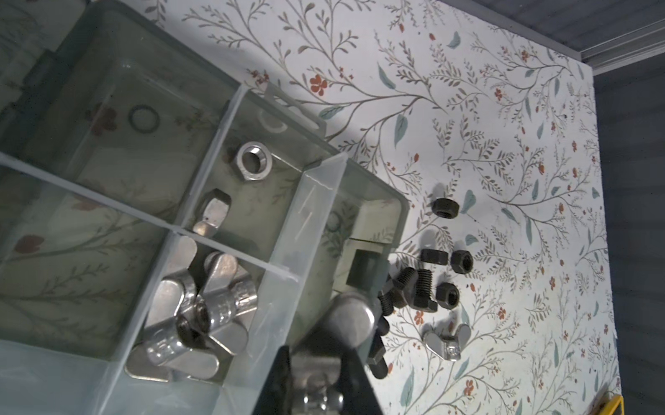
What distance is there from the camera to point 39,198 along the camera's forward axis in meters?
0.131

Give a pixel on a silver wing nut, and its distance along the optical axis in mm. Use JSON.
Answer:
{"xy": [350, 318], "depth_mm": 86}

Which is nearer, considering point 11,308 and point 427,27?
point 11,308

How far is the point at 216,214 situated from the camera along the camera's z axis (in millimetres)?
155

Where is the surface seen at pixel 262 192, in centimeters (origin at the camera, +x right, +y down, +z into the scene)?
(-5.0, -1.0, 19.5)

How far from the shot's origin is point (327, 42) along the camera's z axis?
0.751 ft

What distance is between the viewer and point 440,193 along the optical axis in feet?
0.974

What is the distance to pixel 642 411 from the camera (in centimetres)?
53.7

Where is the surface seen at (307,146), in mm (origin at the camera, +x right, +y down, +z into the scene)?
(-16, -36, 176)

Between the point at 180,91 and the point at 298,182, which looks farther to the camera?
the point at 298,182

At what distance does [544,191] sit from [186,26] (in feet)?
1.526

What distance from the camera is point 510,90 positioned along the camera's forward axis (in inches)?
14.91

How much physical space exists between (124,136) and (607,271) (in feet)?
2.348

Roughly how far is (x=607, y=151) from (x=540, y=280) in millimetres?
335

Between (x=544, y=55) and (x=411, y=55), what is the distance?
28.6 cm

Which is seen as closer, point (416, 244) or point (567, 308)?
point (416, 244)

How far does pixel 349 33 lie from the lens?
242 millimetres

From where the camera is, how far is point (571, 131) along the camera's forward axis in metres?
0.468
